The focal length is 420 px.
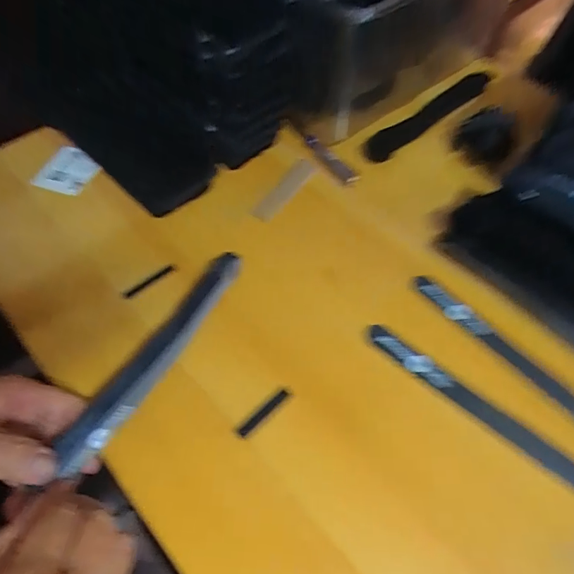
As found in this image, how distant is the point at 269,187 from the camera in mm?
423

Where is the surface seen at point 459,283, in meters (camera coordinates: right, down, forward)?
(0.145, -0.003, 0.355)

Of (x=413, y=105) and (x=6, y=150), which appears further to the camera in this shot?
(x=413, y=105)

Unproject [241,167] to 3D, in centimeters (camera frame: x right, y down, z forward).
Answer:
(-4.6, -12.2, 43.0)

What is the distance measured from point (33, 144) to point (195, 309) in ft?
0.96

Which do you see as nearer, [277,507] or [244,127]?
[277,507]

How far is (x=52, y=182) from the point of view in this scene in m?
0.42

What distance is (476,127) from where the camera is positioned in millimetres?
433

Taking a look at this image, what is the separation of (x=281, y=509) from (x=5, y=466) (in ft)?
0.53

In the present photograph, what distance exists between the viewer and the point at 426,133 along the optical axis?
0.46 metres

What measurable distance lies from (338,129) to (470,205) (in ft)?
0.59

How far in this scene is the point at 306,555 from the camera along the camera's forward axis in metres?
0.25

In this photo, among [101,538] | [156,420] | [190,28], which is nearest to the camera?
[101,538]

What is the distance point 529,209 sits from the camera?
1.114ft

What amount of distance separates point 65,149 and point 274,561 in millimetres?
425

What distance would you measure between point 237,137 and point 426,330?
0.26m

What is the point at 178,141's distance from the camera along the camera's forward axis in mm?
464

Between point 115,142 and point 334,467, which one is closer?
point 334,467

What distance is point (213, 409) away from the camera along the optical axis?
0.29 metres

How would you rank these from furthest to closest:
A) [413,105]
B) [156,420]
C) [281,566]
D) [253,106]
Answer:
1. [413,105]
2. [253,106]
3. [156,420]
4. [281,566]

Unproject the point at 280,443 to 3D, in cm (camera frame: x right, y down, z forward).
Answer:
(-0.4, 10.5, 28.3)

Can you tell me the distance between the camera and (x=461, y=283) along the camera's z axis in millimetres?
354

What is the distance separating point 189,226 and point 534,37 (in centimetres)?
228.0
